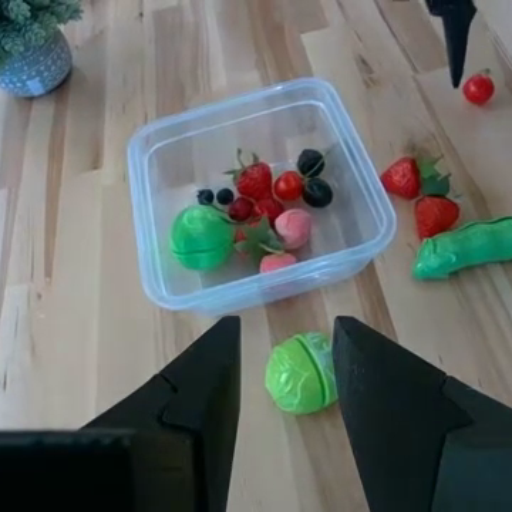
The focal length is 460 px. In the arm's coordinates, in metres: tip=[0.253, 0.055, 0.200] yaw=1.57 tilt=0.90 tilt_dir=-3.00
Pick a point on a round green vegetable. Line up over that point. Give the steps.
Round green vegetable: at (300, 373)
Going straight down, the gripper lands at: (333, 464)
Error right in the image ≈ -0.014 m
Error up in the image ≈ 0.049 m
Image right, in the arm's axes = (cos(yaw), sin(yaw)) = (cos(1.57), sin(1.57)) = (0.001, 1.000)
Image up, in the arm's axes = (-sin(yaw), cos(yaw)) = (-1.000, 0.001)
Move = error right × image right + error up × image up = -0.014 × (0.001, 1.000) + 0.049 × (-1.000, 0.001) = (-0.049, -0.014) m
Goal = tip + move = (0.253, 0.055) + (-0.049, -0.014) = (0.204, 0.041) m
Length of the move = √((-0.049)² + (-0.014)²) = 0.051 m
Already lined up (within 0.02 m)? 0.051 ≥ 0.02, so no
